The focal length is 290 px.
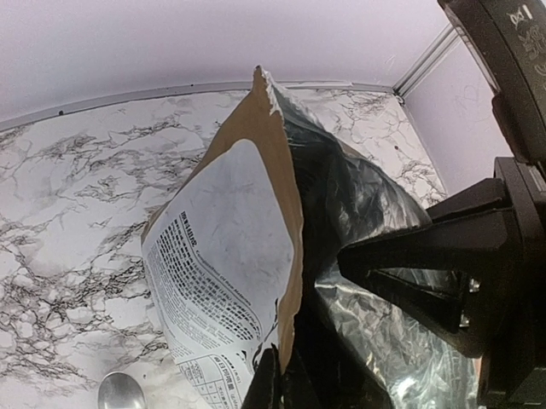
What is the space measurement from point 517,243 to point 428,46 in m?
0.70

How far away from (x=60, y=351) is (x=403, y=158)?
696 millimetres

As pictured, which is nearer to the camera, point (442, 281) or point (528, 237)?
point (528, 237)

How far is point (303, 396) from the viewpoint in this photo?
0.205ft

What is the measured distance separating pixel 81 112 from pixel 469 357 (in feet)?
1.85

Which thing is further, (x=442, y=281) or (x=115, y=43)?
(x=115, y=43)

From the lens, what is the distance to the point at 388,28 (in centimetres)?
48.6

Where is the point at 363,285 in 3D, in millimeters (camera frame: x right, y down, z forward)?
(40, 35, 128)

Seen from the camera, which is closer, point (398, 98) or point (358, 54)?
point (358, 54)

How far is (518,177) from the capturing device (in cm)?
9.1

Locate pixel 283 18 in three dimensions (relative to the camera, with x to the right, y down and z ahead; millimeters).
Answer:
(9, -327, 417)

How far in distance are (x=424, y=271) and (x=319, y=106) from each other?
497 millimetres

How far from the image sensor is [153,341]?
1.038 ft

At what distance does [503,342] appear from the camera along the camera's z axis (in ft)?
0.26

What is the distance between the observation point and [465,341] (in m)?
0.09

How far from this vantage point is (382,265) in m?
0.11

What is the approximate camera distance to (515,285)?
0.227 feet
